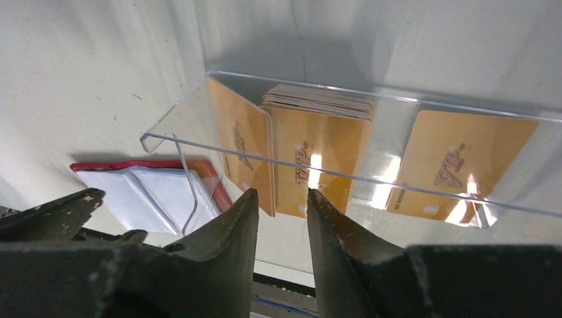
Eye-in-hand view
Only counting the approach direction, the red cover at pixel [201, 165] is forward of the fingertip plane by 2.3 in.
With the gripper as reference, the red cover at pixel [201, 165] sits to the left.
